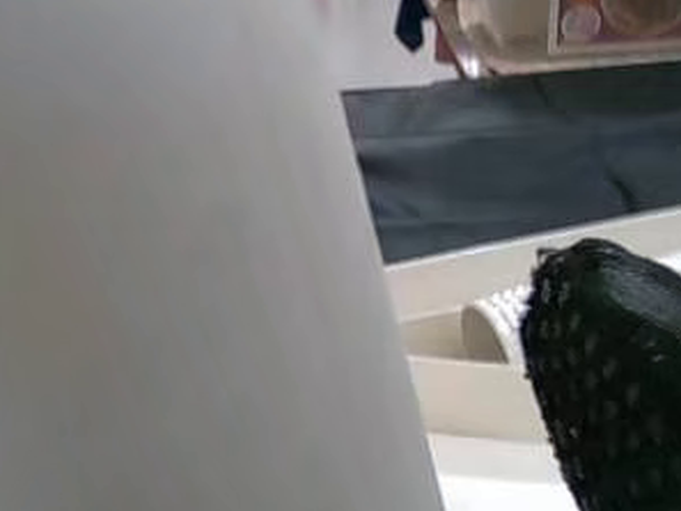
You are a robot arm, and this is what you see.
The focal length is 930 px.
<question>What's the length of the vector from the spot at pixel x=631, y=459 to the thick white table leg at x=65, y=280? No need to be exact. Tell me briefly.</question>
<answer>Roughly 48 mm.</answer>
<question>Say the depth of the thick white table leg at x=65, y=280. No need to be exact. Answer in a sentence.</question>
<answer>Its depth is about 53 mm.</answer>
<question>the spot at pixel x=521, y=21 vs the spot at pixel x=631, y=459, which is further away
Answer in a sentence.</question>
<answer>The more distant is the spot at pixel x=521, y=21.</answer>
